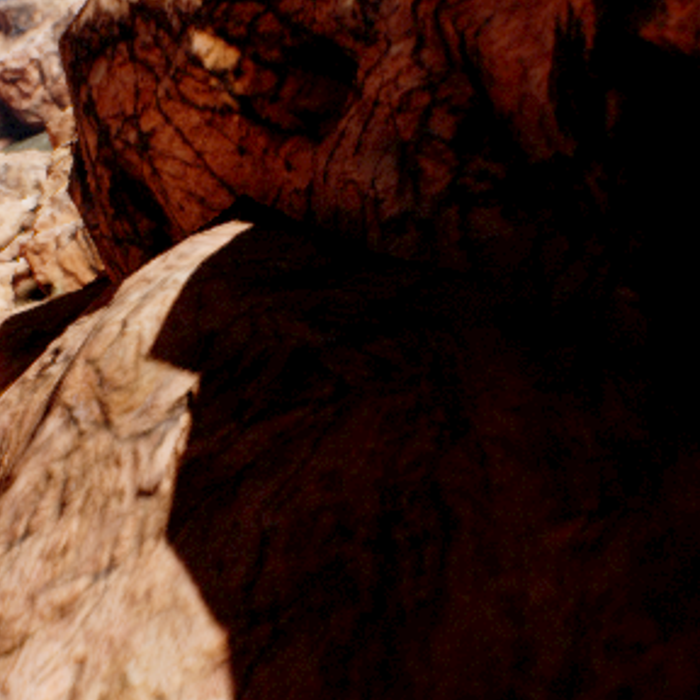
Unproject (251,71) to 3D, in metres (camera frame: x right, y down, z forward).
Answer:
(-1.74, -4.83, 13.18)

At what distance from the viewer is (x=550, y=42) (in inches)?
348

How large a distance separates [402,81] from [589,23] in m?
3.22

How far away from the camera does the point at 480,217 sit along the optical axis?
10.1 metres

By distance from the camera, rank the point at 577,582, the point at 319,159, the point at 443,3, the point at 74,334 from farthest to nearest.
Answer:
1. the point at 74,334
2. the point at 319,159
3. the point at 443,3
4. the point at 577,582

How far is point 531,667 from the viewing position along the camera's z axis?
5593 millimetres

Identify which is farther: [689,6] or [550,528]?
[689,6]

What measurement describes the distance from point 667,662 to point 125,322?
788 centimetres

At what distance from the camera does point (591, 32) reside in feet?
26.9

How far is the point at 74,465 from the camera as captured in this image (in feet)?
30.6

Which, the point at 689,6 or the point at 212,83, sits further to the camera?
the point at 212,83

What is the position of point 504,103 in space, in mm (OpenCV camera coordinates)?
(1891, -3115, 9929)

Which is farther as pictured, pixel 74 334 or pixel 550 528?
pixel 74 334

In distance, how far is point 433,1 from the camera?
10394mm

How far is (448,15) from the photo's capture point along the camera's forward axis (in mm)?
10187

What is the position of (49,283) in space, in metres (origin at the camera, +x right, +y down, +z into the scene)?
(-21.15, -4.75, 52.41)

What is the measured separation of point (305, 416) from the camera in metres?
7.75

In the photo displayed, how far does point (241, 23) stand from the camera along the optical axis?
13.0 meters

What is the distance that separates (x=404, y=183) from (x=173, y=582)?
6279mm

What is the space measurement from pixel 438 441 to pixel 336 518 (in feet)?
3.67

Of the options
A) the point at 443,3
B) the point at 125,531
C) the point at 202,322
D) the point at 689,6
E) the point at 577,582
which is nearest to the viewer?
the point at 577,582

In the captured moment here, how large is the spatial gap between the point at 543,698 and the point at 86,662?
4055 millimetres

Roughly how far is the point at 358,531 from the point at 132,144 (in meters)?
11.2
